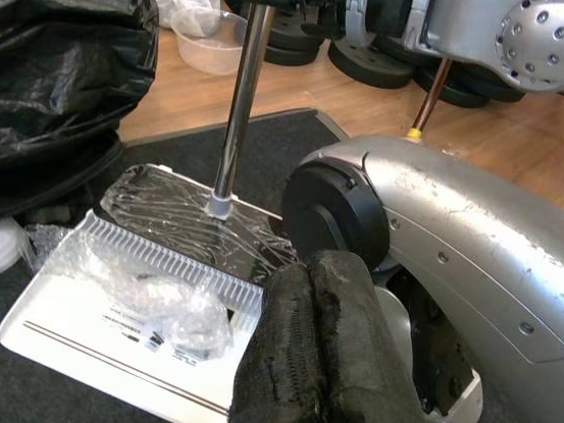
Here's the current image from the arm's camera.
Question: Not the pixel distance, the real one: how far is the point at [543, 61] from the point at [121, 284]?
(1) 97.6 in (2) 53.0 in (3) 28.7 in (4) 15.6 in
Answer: 4

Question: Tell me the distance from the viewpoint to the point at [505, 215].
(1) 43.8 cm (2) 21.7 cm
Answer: 2

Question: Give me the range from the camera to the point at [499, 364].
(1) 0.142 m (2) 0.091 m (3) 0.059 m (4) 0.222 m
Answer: 4

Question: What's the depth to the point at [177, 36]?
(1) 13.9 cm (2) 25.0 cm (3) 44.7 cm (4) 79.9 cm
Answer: 4

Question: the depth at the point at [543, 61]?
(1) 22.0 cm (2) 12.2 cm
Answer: 1

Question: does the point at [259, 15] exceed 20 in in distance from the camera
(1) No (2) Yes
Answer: 1

